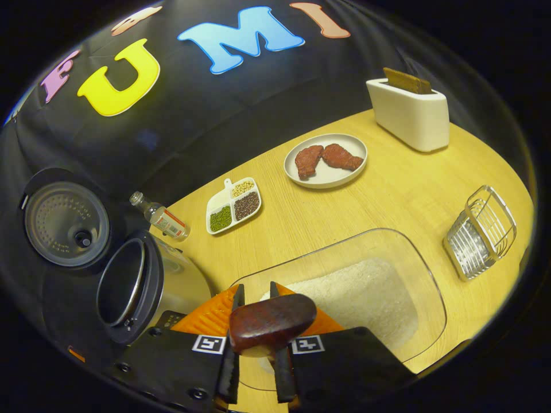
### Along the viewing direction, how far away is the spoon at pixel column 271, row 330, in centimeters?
That's 5.9 centimeters.

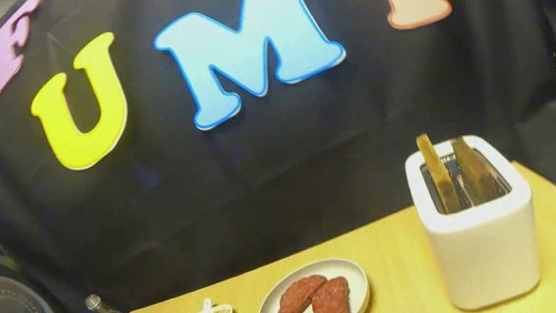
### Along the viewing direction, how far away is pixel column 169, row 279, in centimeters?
That's 76.5 centimeters.

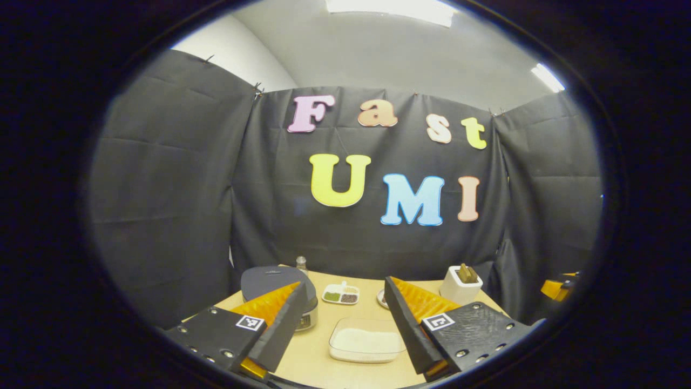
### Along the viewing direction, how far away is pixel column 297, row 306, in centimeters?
That's 12.1 centimeters.

